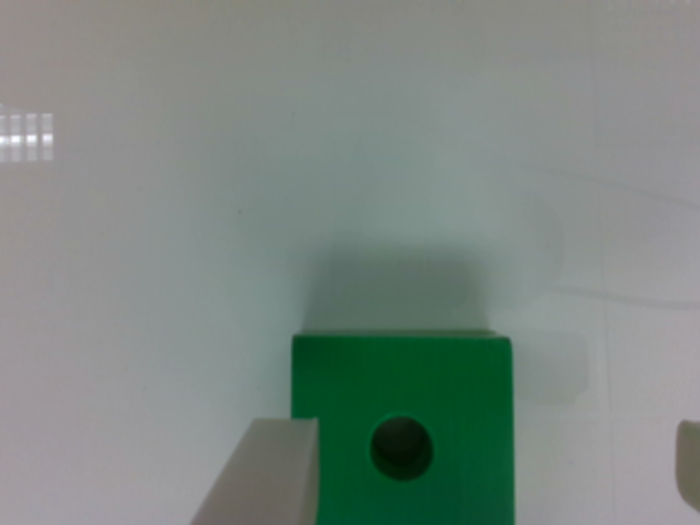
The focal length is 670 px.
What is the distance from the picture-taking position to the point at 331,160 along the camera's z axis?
0.678ft

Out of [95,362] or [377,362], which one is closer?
[377,362]

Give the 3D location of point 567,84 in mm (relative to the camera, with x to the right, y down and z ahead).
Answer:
(66, -54, 207)

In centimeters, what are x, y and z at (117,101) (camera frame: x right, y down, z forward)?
(-7.2, -4.9, 20.7)

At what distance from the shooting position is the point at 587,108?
8.16 inches

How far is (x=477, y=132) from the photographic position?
207 millimetres

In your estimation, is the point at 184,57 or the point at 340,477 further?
the point at 184,57

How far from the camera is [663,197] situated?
20.7 centimetres

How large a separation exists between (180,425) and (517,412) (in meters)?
0.103

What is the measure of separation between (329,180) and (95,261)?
7.6cm

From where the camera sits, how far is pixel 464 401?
0.587 ft

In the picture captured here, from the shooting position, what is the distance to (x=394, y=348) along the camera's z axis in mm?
180

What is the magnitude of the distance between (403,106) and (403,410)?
92 mm

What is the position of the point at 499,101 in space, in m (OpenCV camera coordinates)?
(0.046, -0.049, 0.207)

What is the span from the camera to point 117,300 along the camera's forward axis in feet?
0.674

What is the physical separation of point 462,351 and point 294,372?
0.046 meters

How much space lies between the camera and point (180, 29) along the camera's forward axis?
0.208m

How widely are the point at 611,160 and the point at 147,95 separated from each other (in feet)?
0.471

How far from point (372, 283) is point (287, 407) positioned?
0.046 meters

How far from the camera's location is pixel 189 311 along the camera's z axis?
0.674ft

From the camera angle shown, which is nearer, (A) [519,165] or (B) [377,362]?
(B) [377,362]
